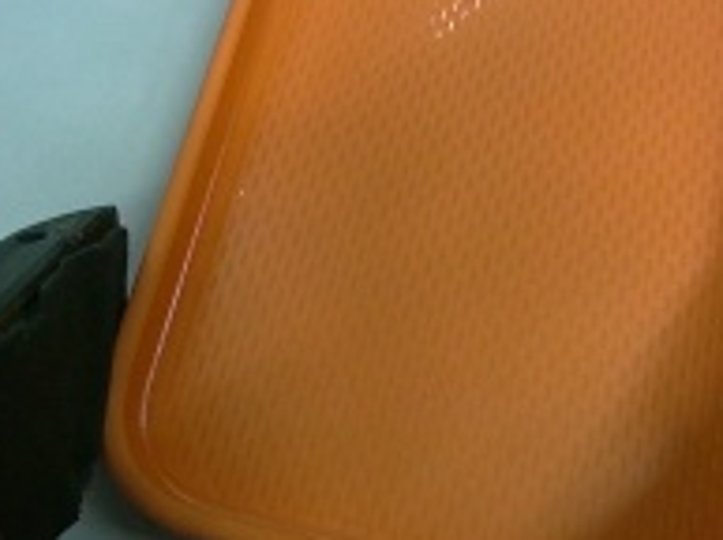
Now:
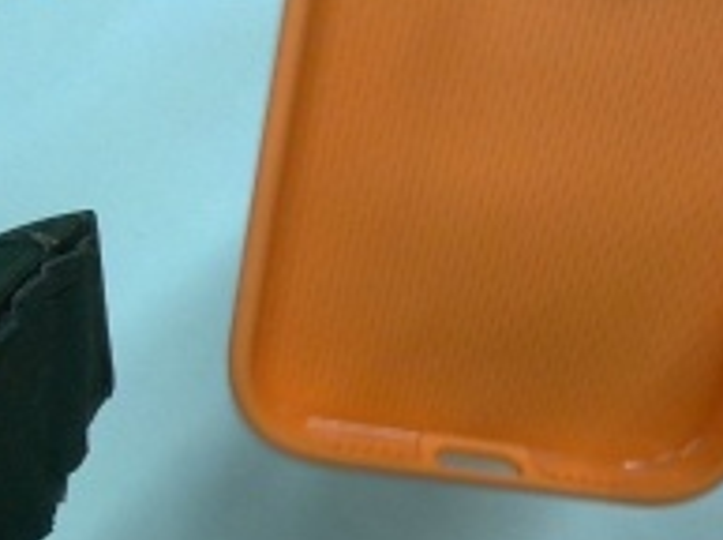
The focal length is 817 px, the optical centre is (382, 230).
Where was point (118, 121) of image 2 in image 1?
out of view
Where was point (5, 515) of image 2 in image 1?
on the gripper
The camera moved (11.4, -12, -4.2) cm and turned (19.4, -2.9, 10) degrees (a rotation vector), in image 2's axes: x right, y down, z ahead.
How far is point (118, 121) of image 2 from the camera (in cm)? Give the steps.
Same point in image 1: out of view, so can't triangulate
Depth by eye ~ 30.0 cm
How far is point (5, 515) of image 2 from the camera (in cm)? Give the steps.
Same point in image 1: it moves with the camera, so can't triangulate
Depth by eye ~ 6.9 cm
